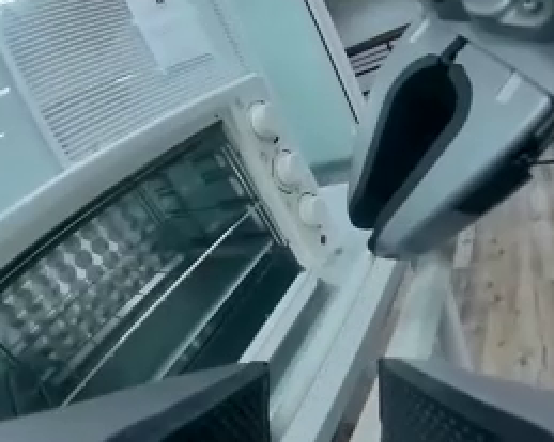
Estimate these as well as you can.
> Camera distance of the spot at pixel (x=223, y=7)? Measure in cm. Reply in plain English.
About 147.6 centimetres from the camera.
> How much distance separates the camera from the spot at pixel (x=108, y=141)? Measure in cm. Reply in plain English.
The camera is 109.2 centimetres from the spot at pixel (x=108, y=141).
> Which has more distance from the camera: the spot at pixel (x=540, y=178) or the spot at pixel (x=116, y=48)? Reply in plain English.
It would be the spot at pixel (x=540, y=178).
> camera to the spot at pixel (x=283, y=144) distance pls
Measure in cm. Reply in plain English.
37.7 centimetres from the camera.
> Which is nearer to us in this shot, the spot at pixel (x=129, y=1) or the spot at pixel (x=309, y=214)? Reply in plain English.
The spot at pixel (x=309, y=214) sits closer.
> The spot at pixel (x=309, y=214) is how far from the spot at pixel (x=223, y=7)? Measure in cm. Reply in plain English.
Roughly 158.0 centimetres.
